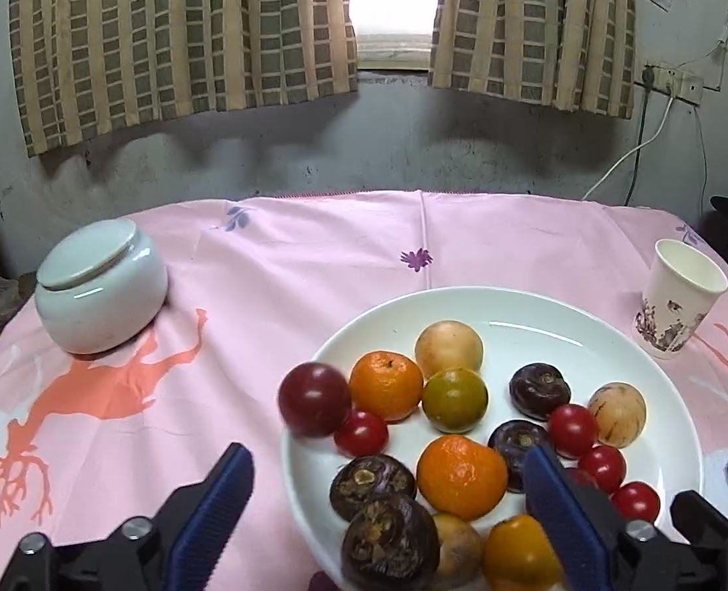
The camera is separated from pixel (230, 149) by 36.1 in.
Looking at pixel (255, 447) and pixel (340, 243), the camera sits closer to pixel (255, 447).
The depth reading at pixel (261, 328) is 12.5 in.
